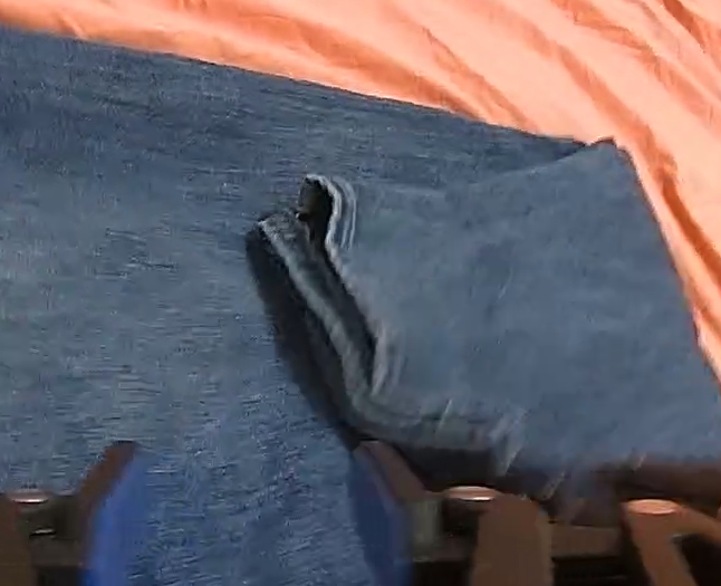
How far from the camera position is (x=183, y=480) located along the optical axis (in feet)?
0.83

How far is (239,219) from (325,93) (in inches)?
4.00

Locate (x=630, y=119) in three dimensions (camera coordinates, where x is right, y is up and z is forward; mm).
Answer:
(199, 123, 579)

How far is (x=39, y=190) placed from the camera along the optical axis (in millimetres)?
284

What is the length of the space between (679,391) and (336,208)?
0.708ft

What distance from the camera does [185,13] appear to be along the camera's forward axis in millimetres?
398

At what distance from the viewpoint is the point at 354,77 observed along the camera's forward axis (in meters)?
0.45

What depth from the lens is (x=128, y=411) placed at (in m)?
0.26

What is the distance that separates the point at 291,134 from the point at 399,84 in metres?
0.12

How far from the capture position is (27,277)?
0.877 ft

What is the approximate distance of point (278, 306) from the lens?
1.041 ft

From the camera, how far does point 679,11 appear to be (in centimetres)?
77.6

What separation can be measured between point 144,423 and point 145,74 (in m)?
0.16

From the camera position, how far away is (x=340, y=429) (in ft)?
0.99

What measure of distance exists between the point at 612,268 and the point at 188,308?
0.26 meters

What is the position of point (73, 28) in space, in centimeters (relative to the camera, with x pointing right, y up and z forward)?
(-12.5, 11.8, 34.1)

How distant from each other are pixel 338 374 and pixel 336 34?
219 millimetres

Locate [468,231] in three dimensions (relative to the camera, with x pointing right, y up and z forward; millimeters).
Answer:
(52, 29, 397)
